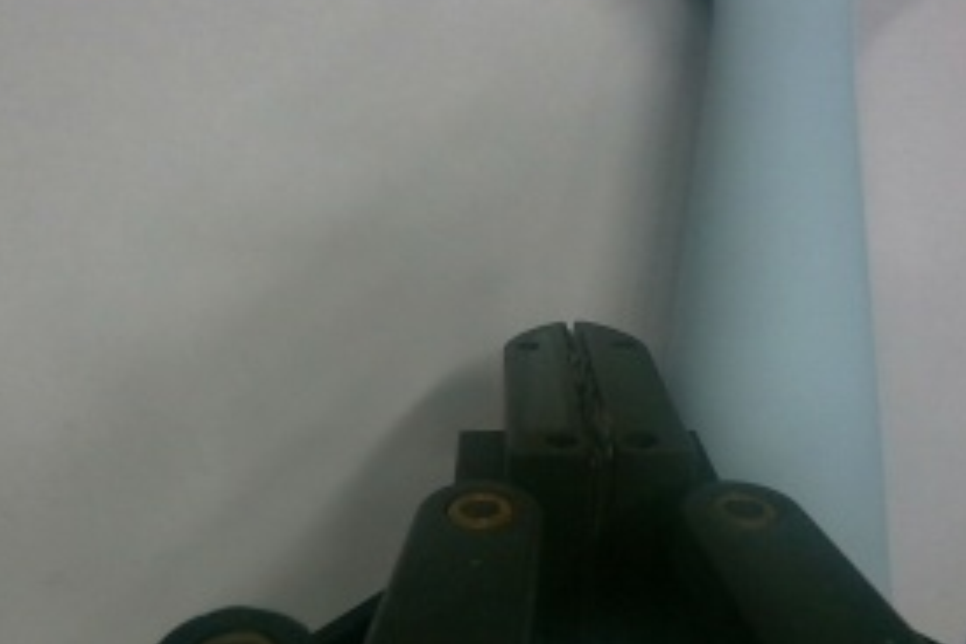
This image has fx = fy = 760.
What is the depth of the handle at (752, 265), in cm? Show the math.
Actual size ≈ 2.2 cm
Endpoints: (690, 266), (865, 265)
Size in pixels = sqrt((865 - 690)^2 + (266 - 265)^2) = 175 px
Depth = focal length * actual size / size in pixels = 760 * 2.2 / 175 = 9.6 cm
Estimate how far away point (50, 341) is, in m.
0.125
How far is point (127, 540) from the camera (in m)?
0.117
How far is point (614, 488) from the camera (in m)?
0.077
